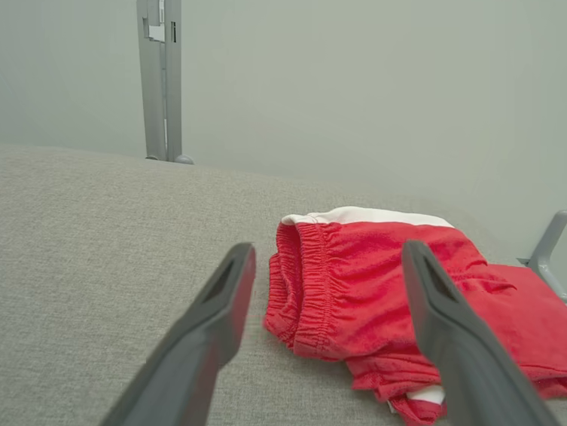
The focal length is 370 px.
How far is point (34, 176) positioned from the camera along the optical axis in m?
0.399

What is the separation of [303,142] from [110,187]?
49.3 cm

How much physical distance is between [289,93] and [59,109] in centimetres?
46.6

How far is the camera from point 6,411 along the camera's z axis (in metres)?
0.193

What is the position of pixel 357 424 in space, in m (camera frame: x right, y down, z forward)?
(0.043, 0.124, 0.208)

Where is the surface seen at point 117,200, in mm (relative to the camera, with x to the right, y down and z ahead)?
(-161, -11, 374)

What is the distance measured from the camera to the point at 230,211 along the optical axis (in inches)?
15.27

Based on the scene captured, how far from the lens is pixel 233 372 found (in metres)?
0.226

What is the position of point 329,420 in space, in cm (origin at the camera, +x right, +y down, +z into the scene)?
(2.7, 12.1, 20.8)

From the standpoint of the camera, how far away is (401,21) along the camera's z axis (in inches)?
27.34

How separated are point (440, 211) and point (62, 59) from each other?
0.739 metres

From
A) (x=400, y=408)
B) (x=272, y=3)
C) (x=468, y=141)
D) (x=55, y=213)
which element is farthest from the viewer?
(x=468, y=141)

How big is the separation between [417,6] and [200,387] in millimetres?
789

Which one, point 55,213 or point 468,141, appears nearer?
point 55,213

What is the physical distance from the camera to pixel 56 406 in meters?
0.198

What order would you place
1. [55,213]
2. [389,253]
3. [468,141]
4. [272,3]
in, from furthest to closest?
1. [468,141]
2. [272,3]
3. [55,213]
4. [389,253]

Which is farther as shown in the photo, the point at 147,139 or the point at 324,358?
the point at 147,139

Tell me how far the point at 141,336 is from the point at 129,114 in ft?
2.142

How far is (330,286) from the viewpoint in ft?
0.783

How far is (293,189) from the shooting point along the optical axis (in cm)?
47.3

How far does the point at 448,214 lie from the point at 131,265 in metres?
0.400

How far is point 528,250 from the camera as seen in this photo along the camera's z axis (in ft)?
3.113
